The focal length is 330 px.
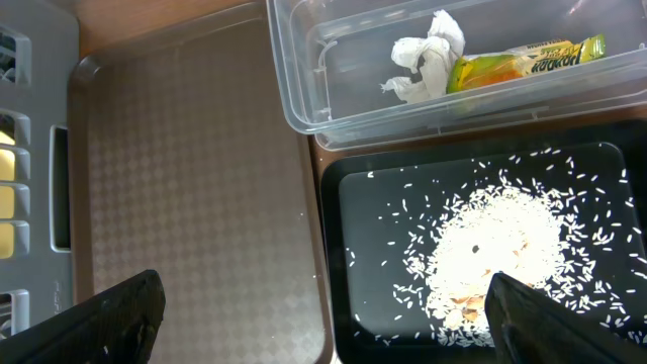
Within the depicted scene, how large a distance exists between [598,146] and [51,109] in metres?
0.577

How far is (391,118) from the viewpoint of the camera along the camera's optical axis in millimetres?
243

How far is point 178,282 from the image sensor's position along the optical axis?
359 millimetres

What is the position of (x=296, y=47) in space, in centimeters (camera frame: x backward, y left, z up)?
(-28.4, 2.1, 11.6)

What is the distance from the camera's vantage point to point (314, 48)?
34.7 cm

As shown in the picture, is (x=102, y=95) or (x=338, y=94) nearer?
(x=338, y=94)

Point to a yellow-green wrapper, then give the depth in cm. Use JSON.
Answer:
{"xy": [516, 65], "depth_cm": 27.2}

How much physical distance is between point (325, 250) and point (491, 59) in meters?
0.226

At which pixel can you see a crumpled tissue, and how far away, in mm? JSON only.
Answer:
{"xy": [429, 59], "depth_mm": 286}

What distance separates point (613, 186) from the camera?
27.4 cm

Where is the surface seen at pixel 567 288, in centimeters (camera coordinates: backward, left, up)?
(-27.4, -20.8, -9.1)

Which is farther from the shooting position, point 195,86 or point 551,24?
point 195,86

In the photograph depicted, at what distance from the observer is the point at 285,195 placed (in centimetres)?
34.1

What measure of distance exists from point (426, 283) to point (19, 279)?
402mm

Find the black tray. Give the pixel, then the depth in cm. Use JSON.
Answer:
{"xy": [374, 182], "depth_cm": 32.1}

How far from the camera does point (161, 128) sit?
389 mm

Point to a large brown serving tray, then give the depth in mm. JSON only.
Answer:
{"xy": [193, 182], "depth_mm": 369}

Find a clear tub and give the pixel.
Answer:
(304,101)

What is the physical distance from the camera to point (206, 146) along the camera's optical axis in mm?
371

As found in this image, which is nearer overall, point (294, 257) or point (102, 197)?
point (294, 257)

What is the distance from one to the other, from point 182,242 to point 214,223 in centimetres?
4.4

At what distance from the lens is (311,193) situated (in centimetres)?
33.2
